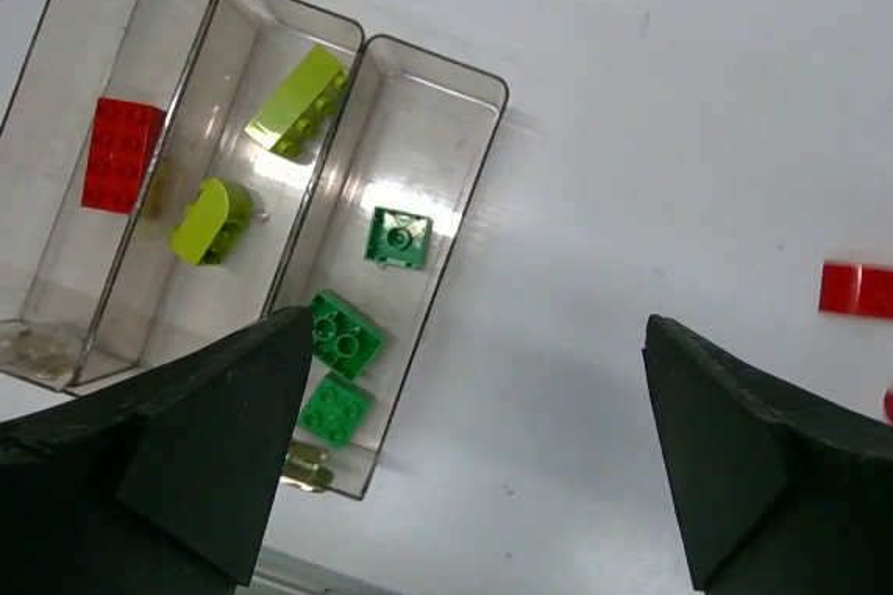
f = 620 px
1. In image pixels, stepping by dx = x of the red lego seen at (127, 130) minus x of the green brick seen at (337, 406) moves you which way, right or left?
Left
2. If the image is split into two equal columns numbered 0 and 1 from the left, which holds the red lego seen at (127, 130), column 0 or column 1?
Column 0
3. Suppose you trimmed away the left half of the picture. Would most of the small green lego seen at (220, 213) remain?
No
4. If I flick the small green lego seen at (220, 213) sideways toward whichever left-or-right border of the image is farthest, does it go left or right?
Right
